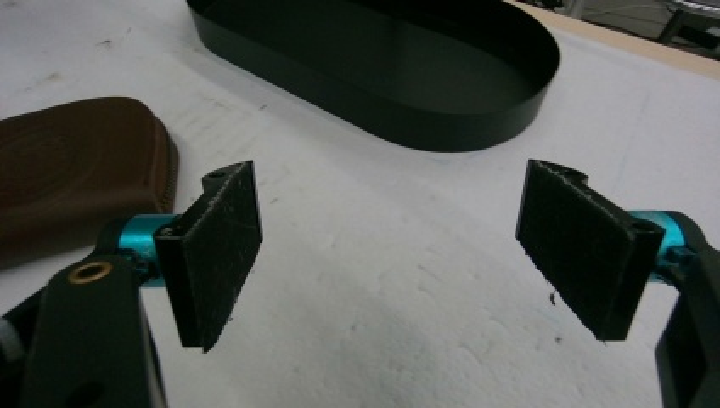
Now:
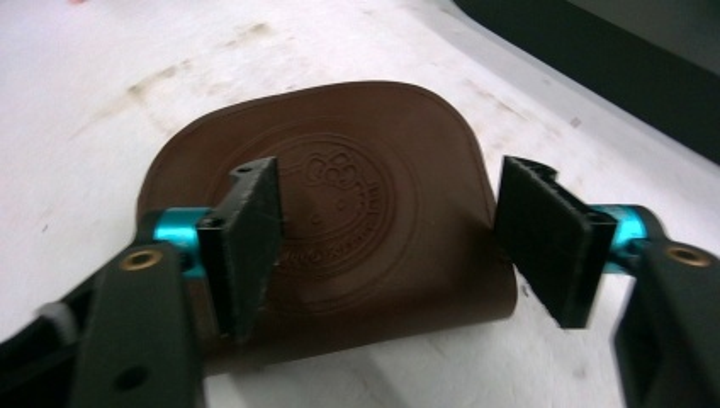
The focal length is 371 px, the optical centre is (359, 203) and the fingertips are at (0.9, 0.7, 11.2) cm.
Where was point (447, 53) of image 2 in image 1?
[190, 77]
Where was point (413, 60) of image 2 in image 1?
[164, 84]
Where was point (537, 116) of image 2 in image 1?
[238, 107]
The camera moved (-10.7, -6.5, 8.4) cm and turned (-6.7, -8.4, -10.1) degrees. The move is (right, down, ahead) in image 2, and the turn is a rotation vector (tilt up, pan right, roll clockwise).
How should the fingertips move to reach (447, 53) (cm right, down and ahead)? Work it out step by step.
In image 1: (190, 77)
Lens distortion: small
Without the rotation = (190, 77) rotated by (6.7, 8.4, 10.1) degrees = (273, 11)
Shift in x = 273 − 447 = -174 px
Pixels from centre = 273 − 359 = -86 px
Depth = (focal length × move right − pixels from centre × move ahead) ÷ shift = (371 × (-10.7) − (-86) × 8.4) ÷ (-174) = (-3969.7 − (-722.4)) ÷ (-174) = -3247.3 ÷ (-174) = 18.7 cm
Right of the camera = (x − centre x) × depth ÷ focal length = (447 − 359) × 18.7 ÷ 371 = 4.4 cm
Down from the camera = (y − centre y) × depth ÷ focal length = (53 − 203) × 18.7 ÷ 371 = -7.6 cm
From the fingertips = (right, down, depth) − fingertips = (4.4, -7.6, 18.7) − (0.9, 0.7, 11.2) = (3.5, -8.3, 7.5) cm
Would the fingertips close on that exact spot? no
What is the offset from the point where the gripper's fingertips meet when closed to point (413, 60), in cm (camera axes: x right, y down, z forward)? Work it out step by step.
In image 1: (164, 84)
Lens distortion: small
Without the rotation = (164, 84) rotated by (6.7, 8.4, 10.1) degrees = (248, 15)
Shift in x = 248 − 413 = -165 px
Pixels from centre = 248 − 359 = -111 px
Depth = (focal length × move right − pixels from centre × move ahead) ÷ shift = (371 × (-10.7) − (-111) × 8.4) ÷ (-165) = (-3969.7 − (-932.4)) ÷ (-165) = -3037.3 ÷ (-165) = 18.4 cm
Right of the camera = (x − centre x) × depth ÷ focal length = (413 − 359) × 18.4 ÷ 371 = 2.7 cm
Down from the camera = (y − centre y) × depth ÷ focal length = (60 − 203) × 18.4 ÷ 371 = -7.1 cm
From the fingertips = (right, down, depth) − fingertips = (2.7, -7.1, 18.4) − (0.9, 0.7, 11.2) = (1.8, -7.8, 7.2) cm
Would the fingertips close on that exact spot? no
